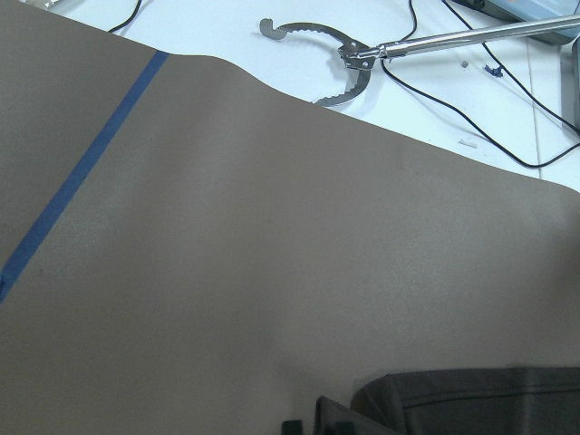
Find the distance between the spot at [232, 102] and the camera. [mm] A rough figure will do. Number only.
318
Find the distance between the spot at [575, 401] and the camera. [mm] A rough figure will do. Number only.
251
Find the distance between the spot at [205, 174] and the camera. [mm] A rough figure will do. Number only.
281
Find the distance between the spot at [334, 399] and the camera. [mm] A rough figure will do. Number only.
225
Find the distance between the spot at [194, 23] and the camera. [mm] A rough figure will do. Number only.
520
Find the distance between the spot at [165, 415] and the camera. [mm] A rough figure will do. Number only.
205
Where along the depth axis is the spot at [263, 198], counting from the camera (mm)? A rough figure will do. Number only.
280
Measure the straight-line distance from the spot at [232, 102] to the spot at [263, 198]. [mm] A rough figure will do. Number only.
87
